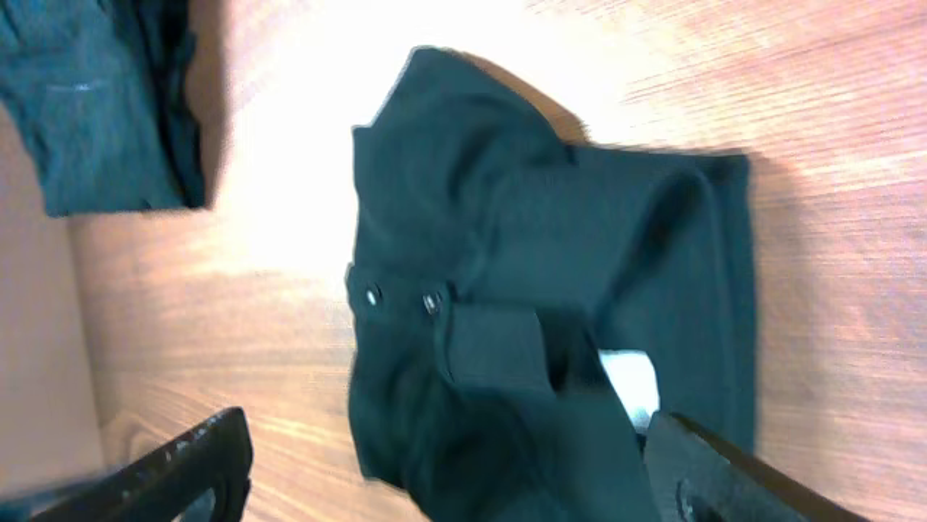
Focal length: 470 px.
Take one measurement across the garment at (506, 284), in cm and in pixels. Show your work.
Real span ≈ 20.4 cm
Edge pixels: (346, 284), (752, 284)
Span in pixels = 752 - 346 = 406 px
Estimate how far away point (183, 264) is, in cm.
50.7
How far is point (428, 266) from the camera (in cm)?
24.4
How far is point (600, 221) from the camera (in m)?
0.183
